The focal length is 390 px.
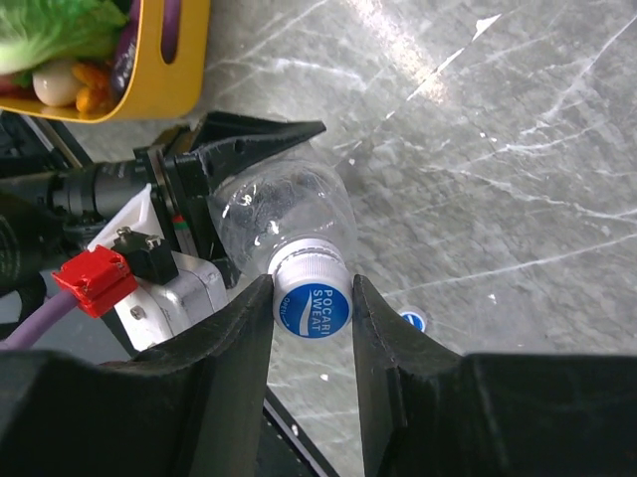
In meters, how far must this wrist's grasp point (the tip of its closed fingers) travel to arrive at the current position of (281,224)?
0.045

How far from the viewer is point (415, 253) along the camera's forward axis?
386 mm

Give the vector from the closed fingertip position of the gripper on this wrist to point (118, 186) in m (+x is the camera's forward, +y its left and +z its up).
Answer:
(0.056, 0.104, 0.045)

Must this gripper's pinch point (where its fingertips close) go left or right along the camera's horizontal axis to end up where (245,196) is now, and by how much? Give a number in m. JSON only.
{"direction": "left", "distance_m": 0.035}

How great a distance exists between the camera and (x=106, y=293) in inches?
5.11

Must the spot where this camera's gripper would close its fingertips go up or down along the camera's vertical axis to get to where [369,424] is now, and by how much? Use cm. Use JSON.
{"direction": "down", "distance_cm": 2.2}

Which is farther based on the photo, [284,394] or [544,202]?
[284,394]

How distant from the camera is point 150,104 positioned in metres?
0.352

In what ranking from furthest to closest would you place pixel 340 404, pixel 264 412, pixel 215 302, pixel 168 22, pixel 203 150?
pixel 264 412
pixel 340 404
pixel 168 22
pixel 203 150
pixel 215 302

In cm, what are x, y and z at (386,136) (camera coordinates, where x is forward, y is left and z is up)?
(37.2, -5.8, 9.5)

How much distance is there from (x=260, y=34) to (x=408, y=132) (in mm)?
180

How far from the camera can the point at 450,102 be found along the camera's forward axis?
34.9 cm

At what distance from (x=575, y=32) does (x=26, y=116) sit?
626mm

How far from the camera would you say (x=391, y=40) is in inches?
13.90

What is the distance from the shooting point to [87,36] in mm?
319

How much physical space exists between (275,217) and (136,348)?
83 millimetres

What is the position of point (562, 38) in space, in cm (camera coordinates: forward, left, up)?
(31.3, -19.1, 16.0)

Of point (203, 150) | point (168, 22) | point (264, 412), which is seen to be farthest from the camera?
point (264, 412)

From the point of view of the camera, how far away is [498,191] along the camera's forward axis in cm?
35.1

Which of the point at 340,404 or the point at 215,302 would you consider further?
the point at 340,404

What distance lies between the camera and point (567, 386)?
1.25 inches

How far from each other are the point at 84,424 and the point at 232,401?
0.159 ft

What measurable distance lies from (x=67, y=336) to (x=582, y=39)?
710 mm

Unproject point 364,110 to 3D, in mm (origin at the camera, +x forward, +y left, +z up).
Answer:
(374, -37, 120)

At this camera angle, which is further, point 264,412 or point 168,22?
point 264,412

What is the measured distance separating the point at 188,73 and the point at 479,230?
0.317 meters

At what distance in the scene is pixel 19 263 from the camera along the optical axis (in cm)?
17.8
